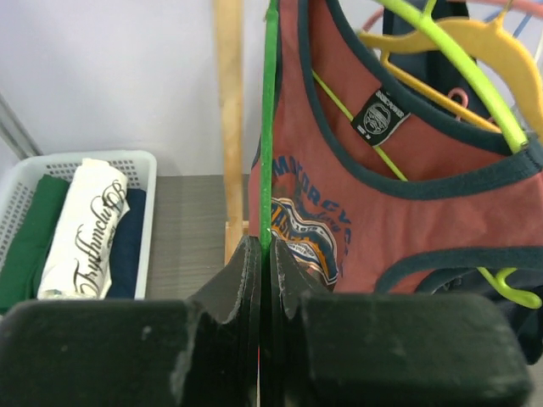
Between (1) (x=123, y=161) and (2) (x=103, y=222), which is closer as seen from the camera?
(2) (x=103, y=222)

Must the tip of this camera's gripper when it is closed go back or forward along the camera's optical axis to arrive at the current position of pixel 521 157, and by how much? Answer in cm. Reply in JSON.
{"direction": "forward", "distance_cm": 4.7}

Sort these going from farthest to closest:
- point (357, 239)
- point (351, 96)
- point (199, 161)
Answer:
point (199, 161)
point (357, 239)
point (351, 96)

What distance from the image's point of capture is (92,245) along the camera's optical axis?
0.53 m

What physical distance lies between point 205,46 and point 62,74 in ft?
0.78

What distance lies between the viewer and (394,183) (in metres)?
0.28

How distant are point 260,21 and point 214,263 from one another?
42.4 centimetres

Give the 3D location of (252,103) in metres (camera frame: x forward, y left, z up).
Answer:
(0.613, 0.037, 0.187)

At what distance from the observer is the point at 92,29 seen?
0.48m

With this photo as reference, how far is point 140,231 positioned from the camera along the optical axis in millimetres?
596

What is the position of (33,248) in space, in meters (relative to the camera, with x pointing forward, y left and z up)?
(0.549, 0.398, -0.071)

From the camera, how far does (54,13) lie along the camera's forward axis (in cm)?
46.0

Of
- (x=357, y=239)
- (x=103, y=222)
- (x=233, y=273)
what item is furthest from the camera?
(x=103, y=222)

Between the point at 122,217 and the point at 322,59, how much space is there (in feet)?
1.54

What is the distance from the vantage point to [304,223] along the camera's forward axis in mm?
451

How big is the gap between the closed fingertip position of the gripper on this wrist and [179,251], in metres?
0.54

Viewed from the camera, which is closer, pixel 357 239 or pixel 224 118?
pixel 224 118

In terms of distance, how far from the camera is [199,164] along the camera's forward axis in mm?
735

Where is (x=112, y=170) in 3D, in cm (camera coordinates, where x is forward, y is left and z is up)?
(62.5, 30.1, 6.5)

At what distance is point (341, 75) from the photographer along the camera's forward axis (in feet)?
0.96

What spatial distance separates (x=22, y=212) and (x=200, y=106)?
1.241ft

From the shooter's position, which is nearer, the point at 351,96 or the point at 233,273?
the point at 233,273

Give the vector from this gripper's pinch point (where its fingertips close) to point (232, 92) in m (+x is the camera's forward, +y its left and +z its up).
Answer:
(0.093, 0.026, 0.100)

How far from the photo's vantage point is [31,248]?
0.55 m

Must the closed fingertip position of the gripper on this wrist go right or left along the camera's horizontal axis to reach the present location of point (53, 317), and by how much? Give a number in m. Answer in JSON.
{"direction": "left", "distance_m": 0.018}

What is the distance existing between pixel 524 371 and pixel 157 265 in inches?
25.79

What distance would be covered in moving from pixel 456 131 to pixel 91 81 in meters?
0.55
